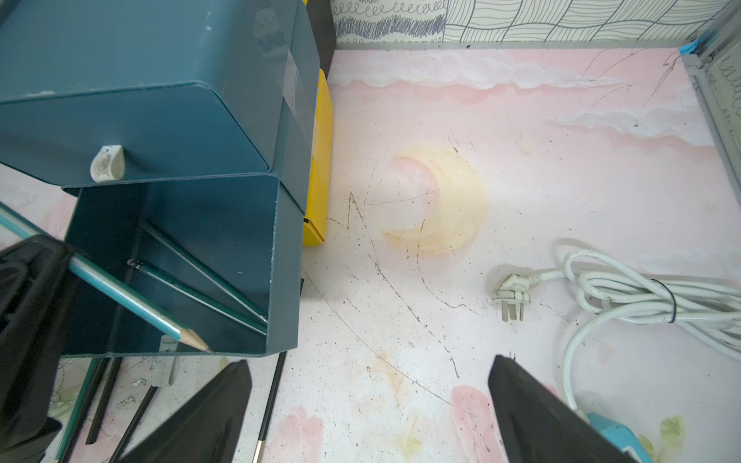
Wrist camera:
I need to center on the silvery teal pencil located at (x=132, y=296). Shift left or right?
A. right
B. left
B. left
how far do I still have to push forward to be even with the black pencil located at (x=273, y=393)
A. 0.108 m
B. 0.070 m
A. 0.108 m
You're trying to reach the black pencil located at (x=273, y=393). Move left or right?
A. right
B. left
B. left
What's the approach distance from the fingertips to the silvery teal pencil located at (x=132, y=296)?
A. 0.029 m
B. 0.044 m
B. 0.044 m
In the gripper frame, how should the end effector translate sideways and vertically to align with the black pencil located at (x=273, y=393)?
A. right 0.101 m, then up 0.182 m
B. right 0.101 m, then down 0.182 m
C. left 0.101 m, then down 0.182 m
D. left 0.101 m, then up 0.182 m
C. left 0.101 m, then down 0.182 m
